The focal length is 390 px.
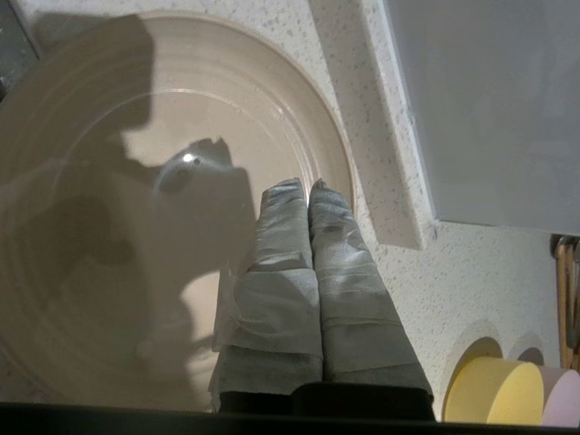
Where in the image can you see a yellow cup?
(490, 389)

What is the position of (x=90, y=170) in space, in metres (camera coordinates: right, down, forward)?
(-0.096, -0.023, 0.182)

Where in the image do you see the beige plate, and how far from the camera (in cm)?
[119, 206], 19.1 cm

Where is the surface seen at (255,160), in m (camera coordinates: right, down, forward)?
(-0.020, -0.034, 0.230)

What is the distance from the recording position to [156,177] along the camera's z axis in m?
0.201

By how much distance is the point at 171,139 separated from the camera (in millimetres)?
203

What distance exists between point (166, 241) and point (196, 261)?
20 millimetres

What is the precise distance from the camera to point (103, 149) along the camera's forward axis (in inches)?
7.29

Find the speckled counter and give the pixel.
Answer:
(421,284)

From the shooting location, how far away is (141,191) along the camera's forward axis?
7.77 inches

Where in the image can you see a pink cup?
(563,399)

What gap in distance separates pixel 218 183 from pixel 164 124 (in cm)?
4.3

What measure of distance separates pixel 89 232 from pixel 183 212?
0.049m

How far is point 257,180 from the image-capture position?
23.1 centimetres

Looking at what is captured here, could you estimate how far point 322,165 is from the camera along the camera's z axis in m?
0.245

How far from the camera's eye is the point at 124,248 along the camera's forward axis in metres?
0.192

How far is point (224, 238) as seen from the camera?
22.2cm

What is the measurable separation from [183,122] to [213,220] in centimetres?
5.6
